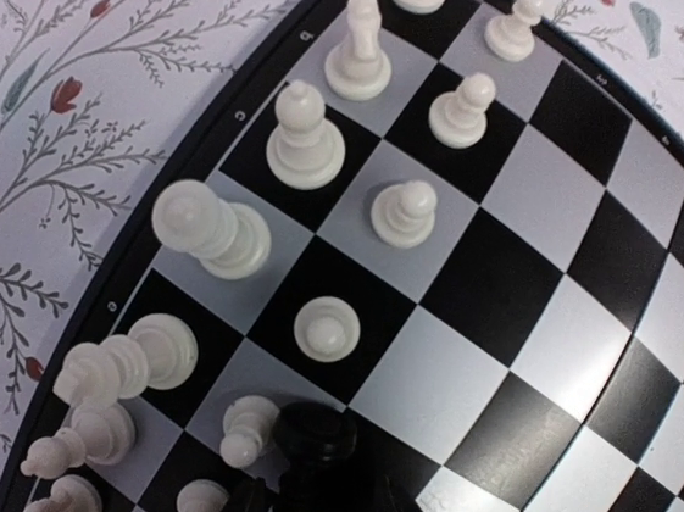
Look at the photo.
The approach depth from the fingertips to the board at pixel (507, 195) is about 4.2 centimetres.
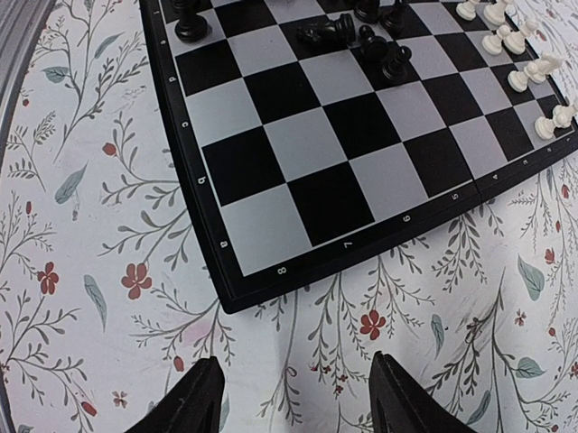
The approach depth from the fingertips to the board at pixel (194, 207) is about 6.3 centimetres.
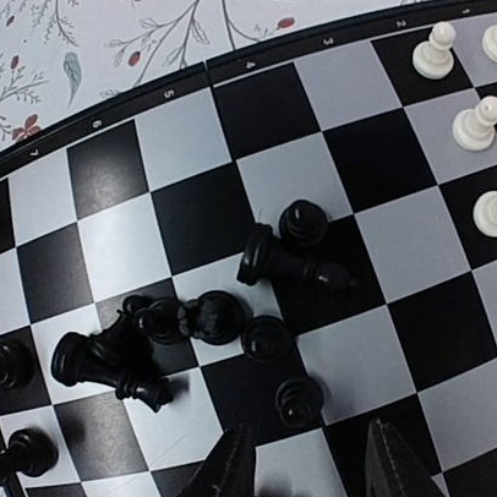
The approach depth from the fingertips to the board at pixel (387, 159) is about 7.6 centimetres.
